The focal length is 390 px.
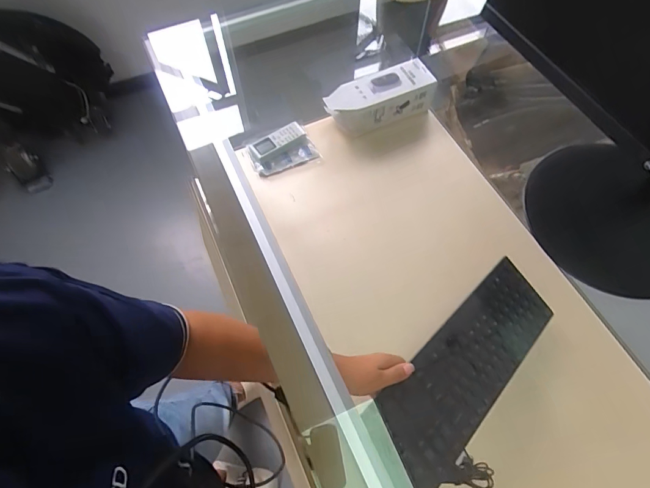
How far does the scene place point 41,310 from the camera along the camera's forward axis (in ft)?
0.685

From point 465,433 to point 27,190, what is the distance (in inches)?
80.61

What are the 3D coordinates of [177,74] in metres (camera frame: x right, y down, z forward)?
(-0.947, -1.085, 2.488)

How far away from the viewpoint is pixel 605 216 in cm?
44.5

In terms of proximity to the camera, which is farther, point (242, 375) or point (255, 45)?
point (255, 45)

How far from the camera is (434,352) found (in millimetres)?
535

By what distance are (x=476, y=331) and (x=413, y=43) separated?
0.593m

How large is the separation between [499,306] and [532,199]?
0.712ft

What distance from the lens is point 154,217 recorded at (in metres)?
1.934

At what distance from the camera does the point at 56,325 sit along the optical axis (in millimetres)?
209

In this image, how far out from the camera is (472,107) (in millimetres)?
1526

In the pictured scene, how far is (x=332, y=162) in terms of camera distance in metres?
0.845

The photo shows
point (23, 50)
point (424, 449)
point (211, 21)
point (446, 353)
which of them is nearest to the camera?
point (424, 449)

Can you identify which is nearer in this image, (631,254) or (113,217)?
(631,254)

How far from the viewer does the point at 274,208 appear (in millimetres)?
822

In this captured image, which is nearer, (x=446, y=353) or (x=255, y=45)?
(x=446, y=353)

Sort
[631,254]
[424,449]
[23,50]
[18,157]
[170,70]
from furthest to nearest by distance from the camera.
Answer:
[170,70], [18,157], [23,50], [424,449], [631,254]

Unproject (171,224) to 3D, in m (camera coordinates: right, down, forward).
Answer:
(-0.762, -0.095, 1.921)

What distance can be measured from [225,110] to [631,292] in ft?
8.471

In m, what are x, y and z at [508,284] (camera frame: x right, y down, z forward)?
(0.299, 0.065, 0.631)

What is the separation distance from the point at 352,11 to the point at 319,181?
156.6 cm

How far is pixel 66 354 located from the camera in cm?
20.7

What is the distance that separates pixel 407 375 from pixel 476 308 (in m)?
0.168
